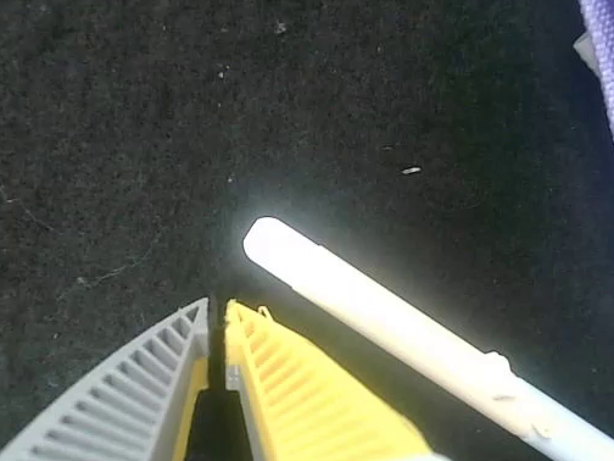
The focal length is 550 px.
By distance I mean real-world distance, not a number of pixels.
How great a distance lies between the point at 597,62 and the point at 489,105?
1.05 inches

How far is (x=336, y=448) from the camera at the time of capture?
88 mm

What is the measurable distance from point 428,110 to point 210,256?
0.226 feet

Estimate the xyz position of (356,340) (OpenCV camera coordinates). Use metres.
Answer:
(0.012, 0.028, 0.142)

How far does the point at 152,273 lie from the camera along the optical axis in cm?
13.6

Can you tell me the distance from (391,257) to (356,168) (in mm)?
25

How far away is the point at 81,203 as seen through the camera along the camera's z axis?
135 mm

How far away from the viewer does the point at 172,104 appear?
0.457 feet

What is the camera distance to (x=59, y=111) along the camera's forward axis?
13.5 cm

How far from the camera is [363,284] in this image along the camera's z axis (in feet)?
0.439

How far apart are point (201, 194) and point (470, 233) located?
7.0cm

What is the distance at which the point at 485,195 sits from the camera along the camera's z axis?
14.9 cm

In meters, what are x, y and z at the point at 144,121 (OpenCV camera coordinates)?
(-0.041, -0.028, 0.138)

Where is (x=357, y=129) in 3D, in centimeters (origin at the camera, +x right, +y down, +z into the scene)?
(1.3, -2.6, 14.5)

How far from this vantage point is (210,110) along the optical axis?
140 mm

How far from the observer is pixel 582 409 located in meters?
0.148

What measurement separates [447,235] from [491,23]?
0.192 ft

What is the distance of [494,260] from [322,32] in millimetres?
75
